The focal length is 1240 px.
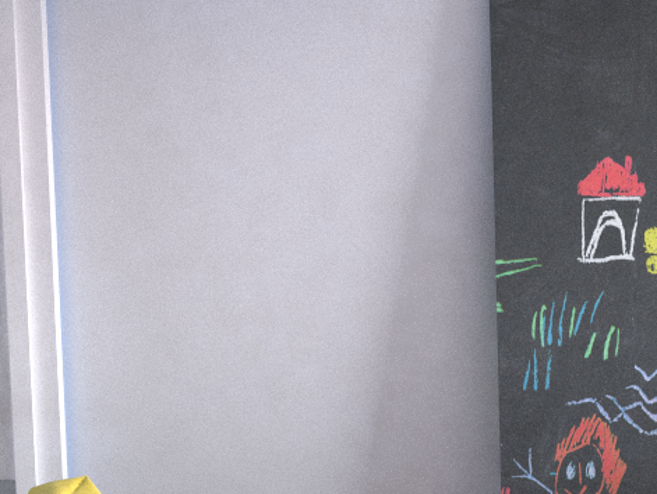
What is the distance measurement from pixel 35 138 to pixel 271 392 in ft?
3.29

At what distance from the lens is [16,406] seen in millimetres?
3623

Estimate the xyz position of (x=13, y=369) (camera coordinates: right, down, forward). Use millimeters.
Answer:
(-906, 354, 3617)

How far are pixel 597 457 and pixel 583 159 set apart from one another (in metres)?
0.85

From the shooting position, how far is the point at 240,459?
372cm

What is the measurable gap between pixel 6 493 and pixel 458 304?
143 centimetres

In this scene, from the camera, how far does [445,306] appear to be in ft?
12.0

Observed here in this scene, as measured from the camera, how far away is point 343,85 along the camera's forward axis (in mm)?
3653

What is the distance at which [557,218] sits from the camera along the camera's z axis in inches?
138

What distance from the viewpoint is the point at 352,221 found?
367cm

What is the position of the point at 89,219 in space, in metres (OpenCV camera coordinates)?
(-0.70, -0.08, 3.71)

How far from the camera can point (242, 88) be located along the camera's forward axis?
3.67m

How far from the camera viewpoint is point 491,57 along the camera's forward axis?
355 cm

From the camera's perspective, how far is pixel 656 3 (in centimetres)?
353

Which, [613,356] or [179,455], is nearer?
[613,356]

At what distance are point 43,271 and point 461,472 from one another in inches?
53.7

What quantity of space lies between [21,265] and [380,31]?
1.24m

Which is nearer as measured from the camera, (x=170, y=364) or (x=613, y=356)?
(x=613, y=356)

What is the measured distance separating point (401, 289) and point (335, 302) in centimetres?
20

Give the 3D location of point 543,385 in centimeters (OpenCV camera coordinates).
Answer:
(62, 40, 350)
